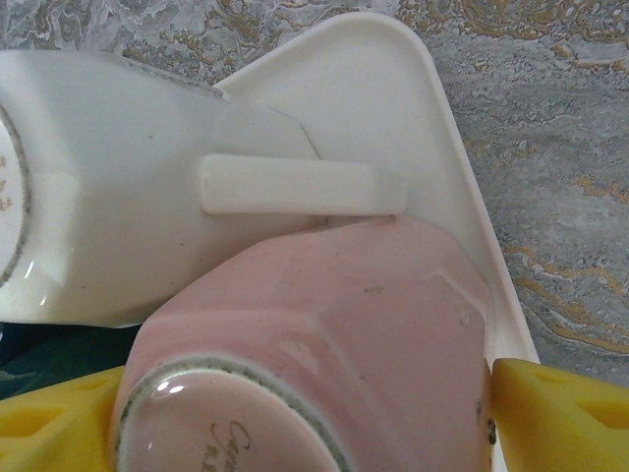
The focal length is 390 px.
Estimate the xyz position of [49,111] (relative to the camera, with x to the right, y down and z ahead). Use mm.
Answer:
(-51, -24, 73)

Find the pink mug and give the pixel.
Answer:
(324, 334)

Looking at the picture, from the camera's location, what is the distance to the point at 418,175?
15.2 centimetres

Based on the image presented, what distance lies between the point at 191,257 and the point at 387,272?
0.050 metres

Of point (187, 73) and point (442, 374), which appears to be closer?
point (442, 374)

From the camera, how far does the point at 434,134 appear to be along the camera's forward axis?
0.479 ft

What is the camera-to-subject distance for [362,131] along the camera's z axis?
159 millimetres

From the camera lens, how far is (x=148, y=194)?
0.083 metres

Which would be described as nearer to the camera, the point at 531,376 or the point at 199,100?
the point at 531,376

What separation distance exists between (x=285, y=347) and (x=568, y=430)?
50 millimetres

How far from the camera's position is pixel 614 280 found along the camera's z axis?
133 millimetres

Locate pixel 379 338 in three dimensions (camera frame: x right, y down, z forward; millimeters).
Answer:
(11, 17, 63)

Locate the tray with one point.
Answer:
(432, 128)

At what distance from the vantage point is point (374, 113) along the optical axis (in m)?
0.157

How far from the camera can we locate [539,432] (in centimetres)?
7.2

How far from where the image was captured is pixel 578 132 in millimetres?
134

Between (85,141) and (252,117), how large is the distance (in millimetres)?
60

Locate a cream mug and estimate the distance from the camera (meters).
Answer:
[108,197], 0.076 meters

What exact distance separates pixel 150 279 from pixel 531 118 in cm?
13.8

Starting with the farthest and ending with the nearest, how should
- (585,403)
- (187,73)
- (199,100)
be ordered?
1. (187,73)
2. (199,100)
3. (585,403)
